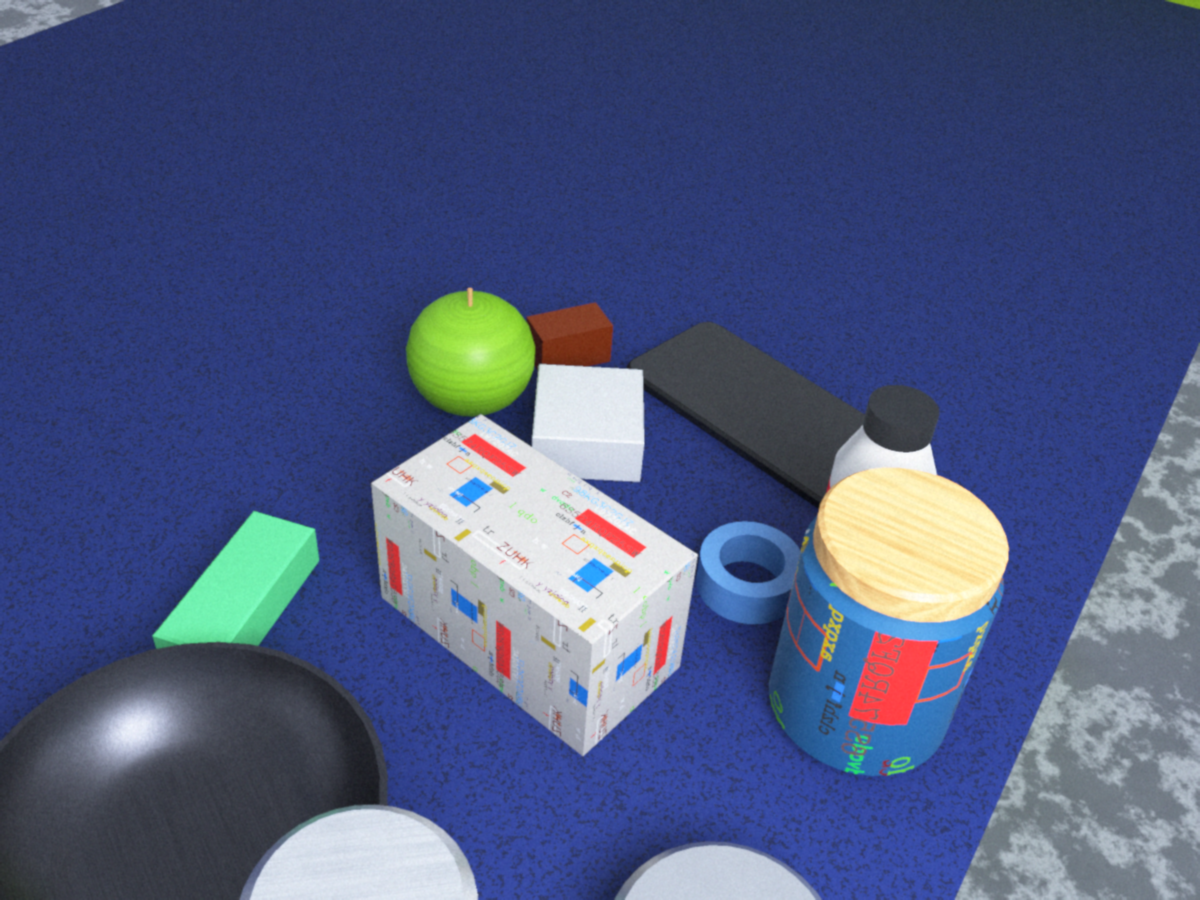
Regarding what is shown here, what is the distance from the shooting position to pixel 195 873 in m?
0.459

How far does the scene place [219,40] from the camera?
1.029 metres

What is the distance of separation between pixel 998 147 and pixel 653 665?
0.626 m

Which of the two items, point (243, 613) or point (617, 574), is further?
point (243, 613)

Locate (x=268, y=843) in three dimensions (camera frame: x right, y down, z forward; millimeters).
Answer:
(-129, 154, 470)

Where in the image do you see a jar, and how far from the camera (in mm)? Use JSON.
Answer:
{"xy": [886, 619], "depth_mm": 450}

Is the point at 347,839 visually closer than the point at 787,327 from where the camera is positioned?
Yes

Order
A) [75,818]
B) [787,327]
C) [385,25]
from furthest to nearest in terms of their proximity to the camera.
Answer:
1. [385,25]
2. [787,327]
3. [75,818]

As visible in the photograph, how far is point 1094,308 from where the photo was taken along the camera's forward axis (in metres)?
0.796

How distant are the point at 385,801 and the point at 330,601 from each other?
14.2 cm

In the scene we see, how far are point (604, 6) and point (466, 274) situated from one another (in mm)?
474

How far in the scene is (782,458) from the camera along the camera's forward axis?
652mm

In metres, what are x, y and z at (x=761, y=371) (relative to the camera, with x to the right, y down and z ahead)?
(0.095, -0.046, 0.710)

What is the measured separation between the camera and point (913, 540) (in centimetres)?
46.0

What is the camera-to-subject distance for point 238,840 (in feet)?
1.543

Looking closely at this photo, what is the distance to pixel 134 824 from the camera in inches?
18.62

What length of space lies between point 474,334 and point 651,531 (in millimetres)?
179

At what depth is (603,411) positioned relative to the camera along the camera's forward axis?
2.105ft
